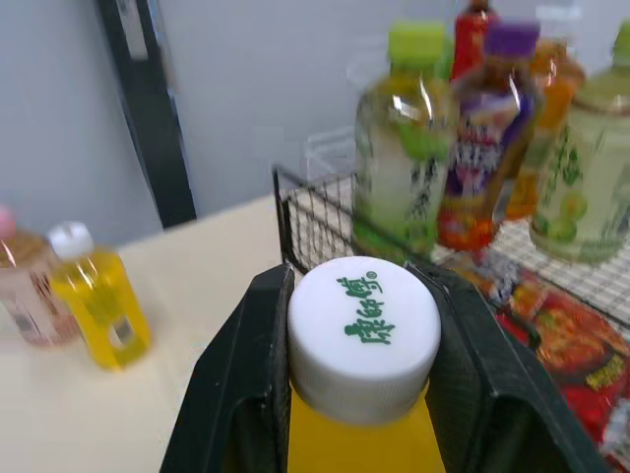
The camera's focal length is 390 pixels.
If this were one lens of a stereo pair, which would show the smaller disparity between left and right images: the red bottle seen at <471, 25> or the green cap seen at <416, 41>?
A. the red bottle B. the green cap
A
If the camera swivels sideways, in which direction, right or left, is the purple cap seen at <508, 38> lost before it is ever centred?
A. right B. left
B
